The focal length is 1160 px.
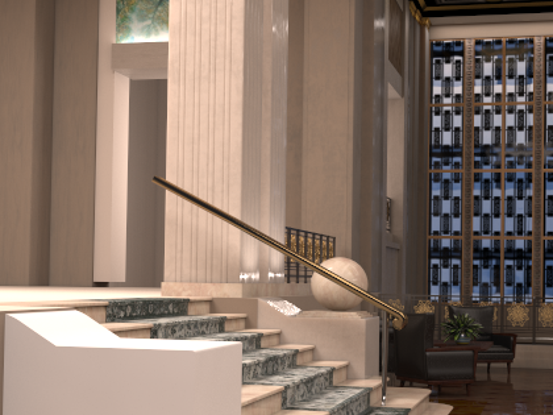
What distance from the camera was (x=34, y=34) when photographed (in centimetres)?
1703

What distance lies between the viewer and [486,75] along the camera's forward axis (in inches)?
924

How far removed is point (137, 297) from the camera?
9613mm

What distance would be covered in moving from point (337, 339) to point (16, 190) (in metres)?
8.40

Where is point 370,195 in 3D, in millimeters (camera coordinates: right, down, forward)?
(1325, -164, 16430)

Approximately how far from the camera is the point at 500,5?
22610 millimetres

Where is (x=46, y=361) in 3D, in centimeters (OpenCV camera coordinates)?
(-106, 71, 529)

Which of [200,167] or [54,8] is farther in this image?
[54,8]

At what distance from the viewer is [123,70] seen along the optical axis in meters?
17.4

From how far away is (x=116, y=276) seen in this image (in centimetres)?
1755

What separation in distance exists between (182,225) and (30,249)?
7.14 m

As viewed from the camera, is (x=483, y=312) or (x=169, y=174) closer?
(x=169, y=174)

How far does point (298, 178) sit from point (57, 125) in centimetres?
385

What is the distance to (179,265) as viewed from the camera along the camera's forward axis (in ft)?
33.6

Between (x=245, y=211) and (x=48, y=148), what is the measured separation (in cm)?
785

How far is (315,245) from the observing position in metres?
14.3

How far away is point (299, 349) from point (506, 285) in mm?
14515

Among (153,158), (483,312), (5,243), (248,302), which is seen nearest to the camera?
(248,302)

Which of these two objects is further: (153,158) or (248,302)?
(153,158)

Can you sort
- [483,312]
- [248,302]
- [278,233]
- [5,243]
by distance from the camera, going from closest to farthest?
1. [248,302]
2. [278,233]
3. [483,312]
4. [5,243]

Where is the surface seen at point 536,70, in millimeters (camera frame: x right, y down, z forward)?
(5151, -2710, 23235)

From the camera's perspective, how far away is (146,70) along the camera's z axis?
686 inches

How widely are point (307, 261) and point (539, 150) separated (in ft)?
48.4
